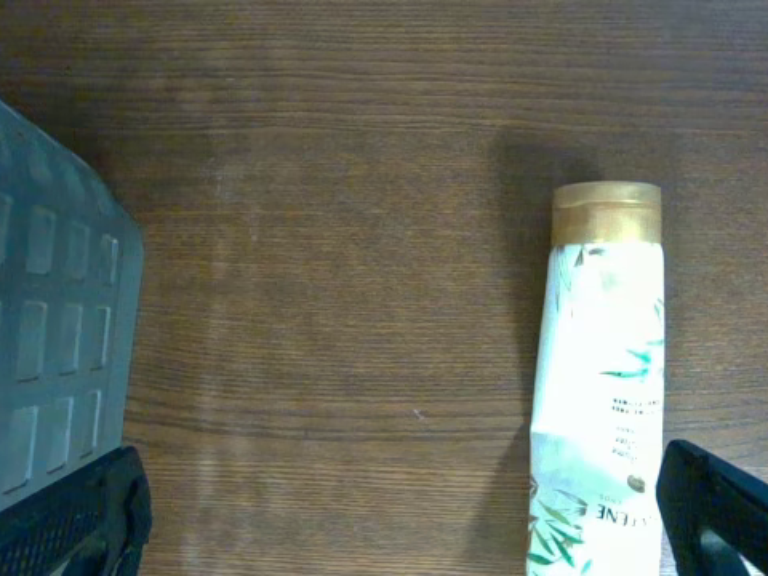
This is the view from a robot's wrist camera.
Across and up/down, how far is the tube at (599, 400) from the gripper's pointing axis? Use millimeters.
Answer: Move 89 millimeters to the right and 79 millimeters down.
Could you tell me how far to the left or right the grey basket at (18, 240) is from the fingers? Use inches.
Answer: 5 inches to the left, approximately.
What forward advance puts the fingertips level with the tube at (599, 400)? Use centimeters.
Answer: Roughly 12 centimeters.
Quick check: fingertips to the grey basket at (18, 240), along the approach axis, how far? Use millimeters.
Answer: 88 millimeters forward.
